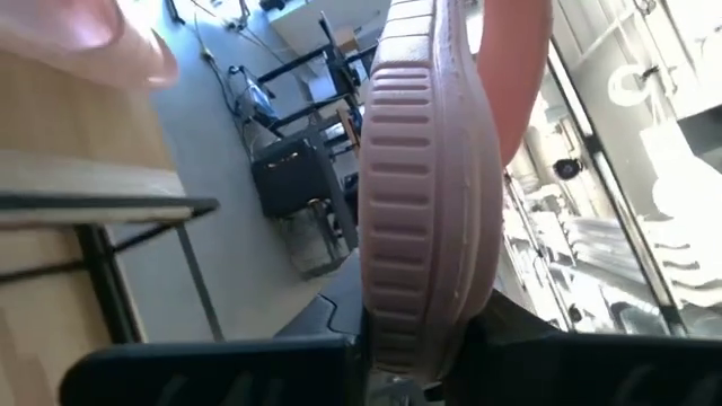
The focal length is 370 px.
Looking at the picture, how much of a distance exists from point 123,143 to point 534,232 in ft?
15.848

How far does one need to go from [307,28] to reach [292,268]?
10.623ft

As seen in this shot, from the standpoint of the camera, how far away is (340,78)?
3355 millimetres

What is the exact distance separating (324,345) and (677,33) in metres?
3.382

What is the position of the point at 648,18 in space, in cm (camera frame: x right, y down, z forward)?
(204.4, -135.8, 263.7)

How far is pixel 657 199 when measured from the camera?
8.786ft

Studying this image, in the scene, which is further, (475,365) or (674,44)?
(674,44)

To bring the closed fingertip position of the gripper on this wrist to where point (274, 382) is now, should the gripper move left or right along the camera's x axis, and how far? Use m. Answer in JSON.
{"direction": "left", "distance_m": 0.020}

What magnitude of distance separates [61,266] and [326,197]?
8.403ft

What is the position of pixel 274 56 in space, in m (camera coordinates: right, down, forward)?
(-1.140, -1.804, 4.443)

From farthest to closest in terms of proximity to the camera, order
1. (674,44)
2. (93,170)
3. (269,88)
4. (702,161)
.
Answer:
(269,88), (674,44), (702,161), (93,170)

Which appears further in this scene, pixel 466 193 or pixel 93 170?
pixel 93 170

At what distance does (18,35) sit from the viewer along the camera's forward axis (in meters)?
0.244

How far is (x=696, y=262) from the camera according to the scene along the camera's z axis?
2687 millimetres

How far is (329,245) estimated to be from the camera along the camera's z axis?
325.4cm

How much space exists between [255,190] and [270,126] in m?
0.750

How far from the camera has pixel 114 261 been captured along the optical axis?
42.4 centimetres

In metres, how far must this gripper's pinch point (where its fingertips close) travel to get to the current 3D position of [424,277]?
0.045

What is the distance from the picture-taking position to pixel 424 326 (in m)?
0.069

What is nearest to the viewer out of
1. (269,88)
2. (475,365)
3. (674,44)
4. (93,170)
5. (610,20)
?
(475,365)

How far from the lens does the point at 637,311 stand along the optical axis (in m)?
3.537

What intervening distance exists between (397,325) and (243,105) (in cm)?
354.0

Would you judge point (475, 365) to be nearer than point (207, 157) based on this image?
Yes

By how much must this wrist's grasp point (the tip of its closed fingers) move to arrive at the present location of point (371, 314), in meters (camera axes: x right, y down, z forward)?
(-0.010, 0.002, -0.040)

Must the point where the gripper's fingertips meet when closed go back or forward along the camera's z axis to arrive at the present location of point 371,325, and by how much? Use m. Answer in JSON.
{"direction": "back", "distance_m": 0.041}

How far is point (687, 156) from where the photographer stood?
224.9cm

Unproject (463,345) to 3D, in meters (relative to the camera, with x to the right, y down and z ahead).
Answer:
(0.017, 0.026, 0.066)
